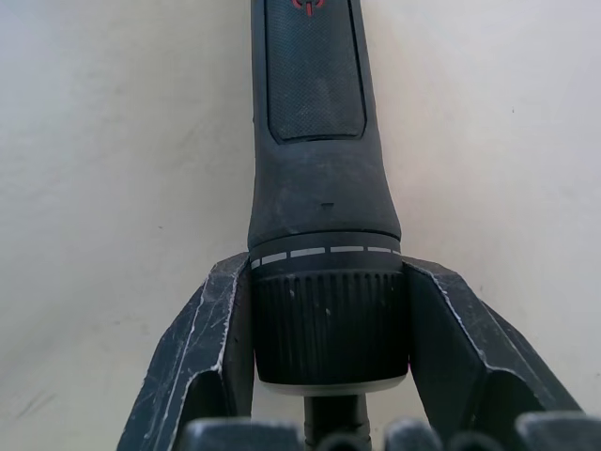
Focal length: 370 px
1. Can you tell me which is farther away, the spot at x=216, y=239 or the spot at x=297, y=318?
spot at x=216, y=239
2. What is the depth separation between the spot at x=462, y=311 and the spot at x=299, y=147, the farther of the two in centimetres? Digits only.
2.1
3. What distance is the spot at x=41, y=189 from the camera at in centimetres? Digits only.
10.8
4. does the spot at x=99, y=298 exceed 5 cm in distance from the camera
Yes.
